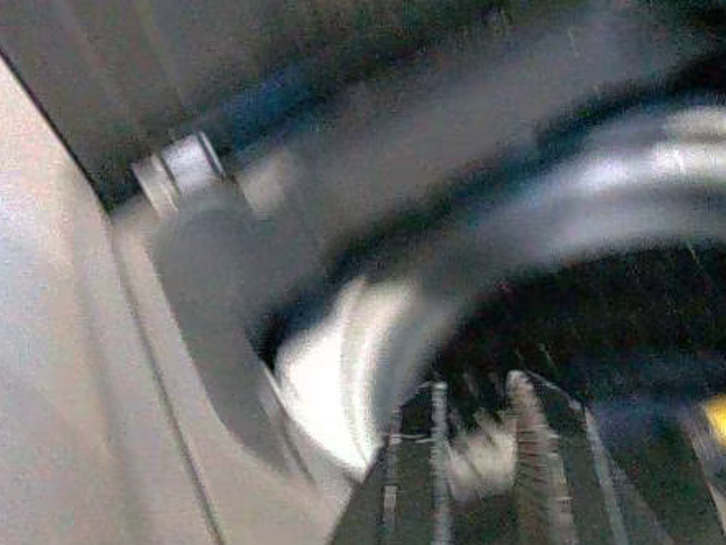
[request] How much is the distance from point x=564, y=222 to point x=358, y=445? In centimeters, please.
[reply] A string stretched from point x=564, y=222 to point x=358, y=445 would measure 28.1 cm.
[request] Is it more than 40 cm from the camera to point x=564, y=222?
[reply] yep
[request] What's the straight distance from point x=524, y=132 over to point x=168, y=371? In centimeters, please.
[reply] distance from point x=524, y=132 to point x=168, y=371 is roughly 32.6 cm
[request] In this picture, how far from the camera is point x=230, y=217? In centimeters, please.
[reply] From the lens, point x=230, y=217 is about 38.0 cm away.
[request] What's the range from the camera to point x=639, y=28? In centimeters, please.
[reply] In camera coordinates, point x=639, y=28 has a depth of 44.8 cm.
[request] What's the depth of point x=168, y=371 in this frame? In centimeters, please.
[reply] Point x=168, y=371 lies at roughly 25.5 cm from the camera.
